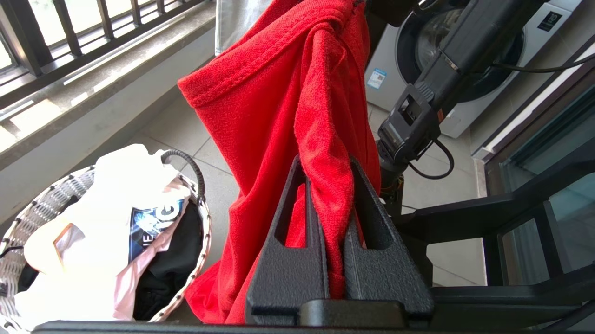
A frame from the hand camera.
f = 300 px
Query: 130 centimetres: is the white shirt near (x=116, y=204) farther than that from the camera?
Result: nope
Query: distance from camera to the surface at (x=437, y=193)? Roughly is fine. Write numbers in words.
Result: one hundred forty-two centimetres
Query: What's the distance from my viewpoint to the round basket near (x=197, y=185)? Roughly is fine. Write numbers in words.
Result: sixty-six centimetres
